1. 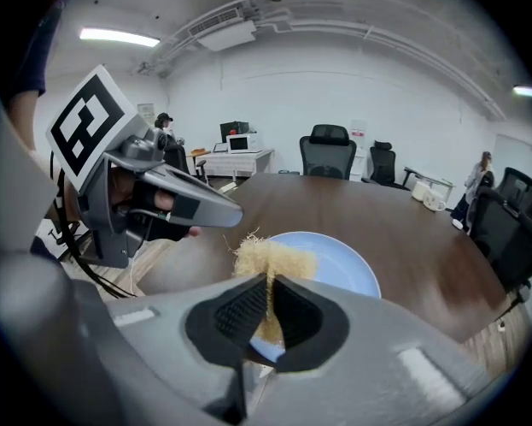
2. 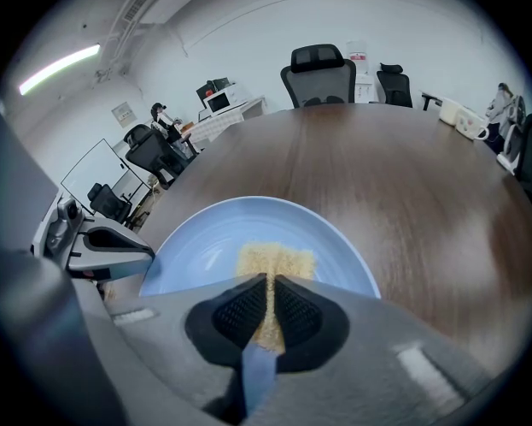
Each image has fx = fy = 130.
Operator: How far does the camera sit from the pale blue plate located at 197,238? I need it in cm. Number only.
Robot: 16.8
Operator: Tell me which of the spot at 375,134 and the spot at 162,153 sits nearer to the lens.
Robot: spot at 375,134
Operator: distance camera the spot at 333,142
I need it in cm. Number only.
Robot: 24.3
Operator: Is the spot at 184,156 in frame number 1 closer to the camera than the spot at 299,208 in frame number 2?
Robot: Nope
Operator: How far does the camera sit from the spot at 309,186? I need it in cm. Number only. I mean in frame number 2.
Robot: 19.0
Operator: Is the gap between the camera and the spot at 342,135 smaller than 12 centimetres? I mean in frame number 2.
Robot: Nope
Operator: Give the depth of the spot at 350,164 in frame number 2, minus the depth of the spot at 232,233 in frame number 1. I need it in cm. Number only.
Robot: -16.9
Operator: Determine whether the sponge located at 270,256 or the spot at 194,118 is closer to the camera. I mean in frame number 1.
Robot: sponge located at 270,256
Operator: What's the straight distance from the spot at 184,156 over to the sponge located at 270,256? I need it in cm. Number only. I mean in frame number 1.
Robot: 151.0
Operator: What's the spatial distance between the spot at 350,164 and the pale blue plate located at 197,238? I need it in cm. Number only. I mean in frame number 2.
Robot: 26.8
